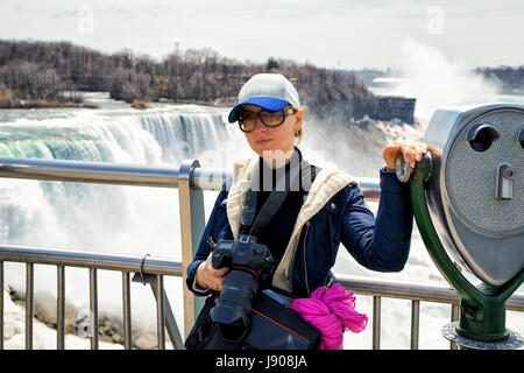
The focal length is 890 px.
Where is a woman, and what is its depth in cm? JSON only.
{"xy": [304, 202], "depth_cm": 228.7}
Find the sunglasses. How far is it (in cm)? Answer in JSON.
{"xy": [263, 118], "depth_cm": 229.1}
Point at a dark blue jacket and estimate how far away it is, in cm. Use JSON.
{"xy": [333, 231], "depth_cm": 227.2}
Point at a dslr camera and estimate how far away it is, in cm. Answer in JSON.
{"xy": [239, 282], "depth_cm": 211.5}
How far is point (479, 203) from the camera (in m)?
1.993
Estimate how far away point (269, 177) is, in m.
2.375
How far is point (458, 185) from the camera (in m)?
1.977
